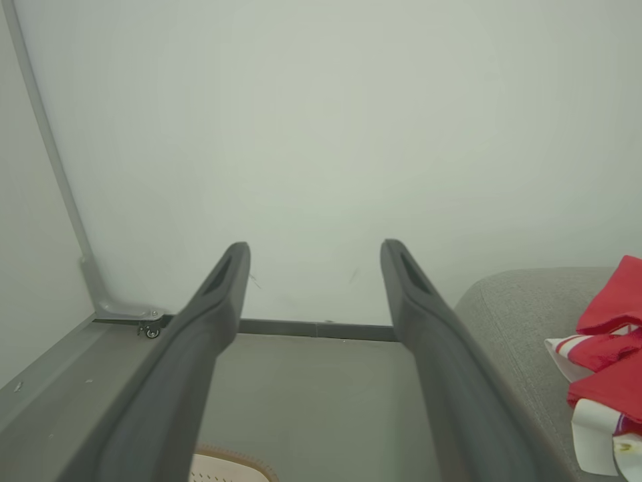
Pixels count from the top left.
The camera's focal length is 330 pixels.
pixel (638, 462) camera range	206 millimeters.
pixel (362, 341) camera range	896 millimeters.
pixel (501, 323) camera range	408 millimeters.
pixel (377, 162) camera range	715 millimeters.
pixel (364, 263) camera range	809 millimeters.
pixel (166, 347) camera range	72 millimeters.
